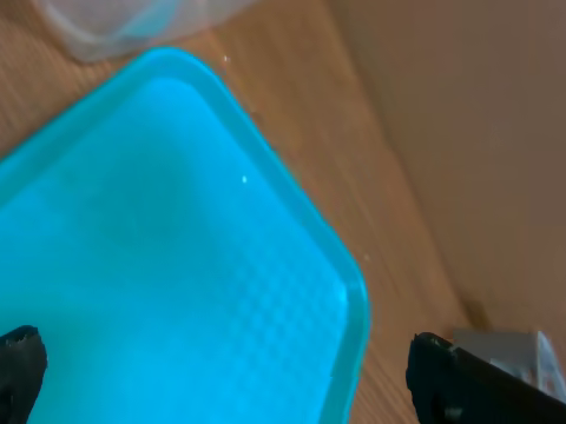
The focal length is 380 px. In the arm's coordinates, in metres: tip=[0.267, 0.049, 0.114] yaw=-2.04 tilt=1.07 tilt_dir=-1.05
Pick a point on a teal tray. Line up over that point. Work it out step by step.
Teal tray: at (138, 239)
Going straight down, the gripper lands at: (38, 352)
Offset right in the picture ≈ 0.046 m
Offset up in the picture ≈ 0.065 m
Picture right, in the arm's axes = (cos(yaw), sin(yaw)) = (cos(-2.04), sin(-2.04)) = (-0.452, -0.892)
Picture up, in the arm's axes = (-sin(yaw), cos(yaw)) = (0.892, -0.452)
Move = offset right · picture right + offset up · picture up = 0.046 · (-0.452, -0.892) + 0.065 · (0.892, -0.452) = (0.037, -0.070) m
New position = tip + move = (0.267, 0.049) + (0.037, -0.070) = (0.304, -0.021) m
Length of the move = √(0.037² + (-0.070)²) = 0.079 m
Lined up before the move (within 0.02 m)? 0.079 ≥ 0.02, so no
